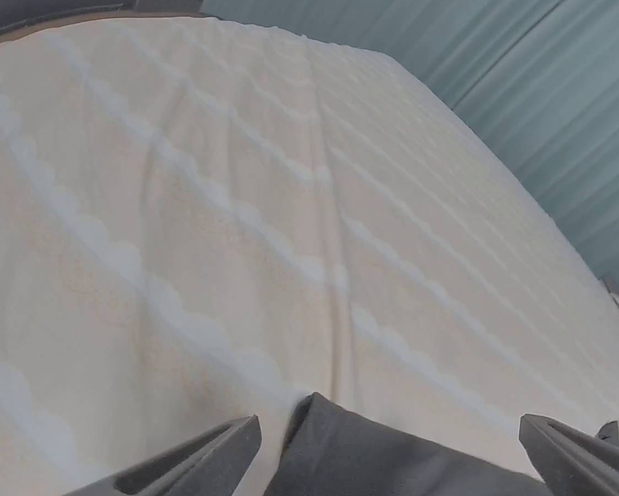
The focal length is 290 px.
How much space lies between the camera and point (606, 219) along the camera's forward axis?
0.937 metres

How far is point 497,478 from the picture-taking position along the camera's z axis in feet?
0.400

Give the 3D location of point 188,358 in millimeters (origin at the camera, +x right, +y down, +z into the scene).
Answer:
(-56, 47, 123)

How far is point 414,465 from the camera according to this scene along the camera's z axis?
0.116 metres

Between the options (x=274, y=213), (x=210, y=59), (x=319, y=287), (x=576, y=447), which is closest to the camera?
(x=576, y=447)

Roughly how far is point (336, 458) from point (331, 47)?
0.743m

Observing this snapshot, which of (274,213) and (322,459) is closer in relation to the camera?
(322,459)

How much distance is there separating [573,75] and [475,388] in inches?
56.39

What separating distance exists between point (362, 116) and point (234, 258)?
31.8cm

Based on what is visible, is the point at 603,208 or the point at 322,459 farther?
the point at 603,208

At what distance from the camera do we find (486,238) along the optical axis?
35.6 cm

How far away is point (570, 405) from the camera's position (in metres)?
0.215

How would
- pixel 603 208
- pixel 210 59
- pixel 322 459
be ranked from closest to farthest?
pixel 322 459 < pixel 210 59 < pixel 603 208

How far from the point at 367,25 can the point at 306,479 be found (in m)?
1.647

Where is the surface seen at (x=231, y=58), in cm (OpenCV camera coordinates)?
(-10.4, -22.6, 32.2)

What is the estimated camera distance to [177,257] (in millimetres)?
153

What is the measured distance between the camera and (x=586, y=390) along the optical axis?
252 millimetres

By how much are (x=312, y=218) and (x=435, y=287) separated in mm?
122

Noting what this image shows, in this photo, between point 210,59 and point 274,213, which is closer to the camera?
point 274,213

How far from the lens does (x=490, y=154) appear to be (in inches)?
32.15

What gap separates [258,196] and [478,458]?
0.793ft

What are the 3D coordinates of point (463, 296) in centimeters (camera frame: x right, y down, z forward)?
(14.6, 4.5, 24.3)

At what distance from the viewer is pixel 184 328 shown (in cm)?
13.1
